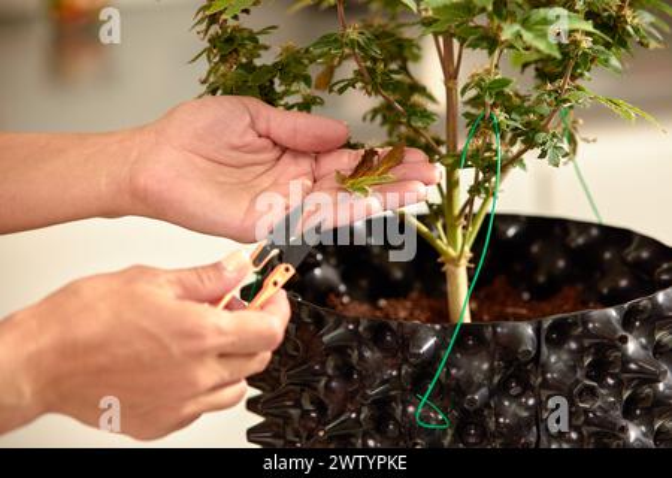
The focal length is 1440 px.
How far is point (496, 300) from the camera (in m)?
0.97
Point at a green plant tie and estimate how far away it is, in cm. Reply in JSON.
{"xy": [472, 286], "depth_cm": 81.9}
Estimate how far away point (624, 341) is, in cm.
80.2
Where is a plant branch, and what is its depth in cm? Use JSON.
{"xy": [518, 156], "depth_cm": 83.2}
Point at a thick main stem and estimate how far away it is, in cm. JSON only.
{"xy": [453, 187], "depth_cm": 88.8}
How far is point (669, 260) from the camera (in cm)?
89.4
